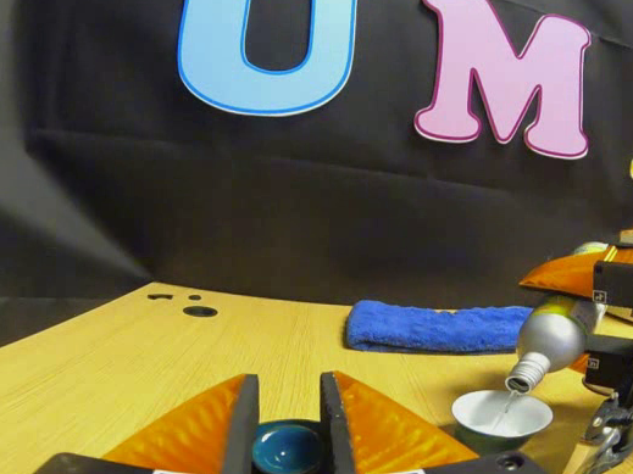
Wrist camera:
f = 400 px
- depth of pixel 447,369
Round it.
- That's 0.44 m.
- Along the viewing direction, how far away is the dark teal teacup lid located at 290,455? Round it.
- About 0.11 m.
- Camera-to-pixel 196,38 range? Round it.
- It's roughly 0.53 m from the lens.
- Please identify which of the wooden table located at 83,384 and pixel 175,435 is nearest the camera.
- I'd say pixel 175,435.
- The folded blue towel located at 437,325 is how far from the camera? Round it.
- Approximately 0.55 m.
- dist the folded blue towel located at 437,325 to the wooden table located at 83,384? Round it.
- About 0.46 m, straight-line.
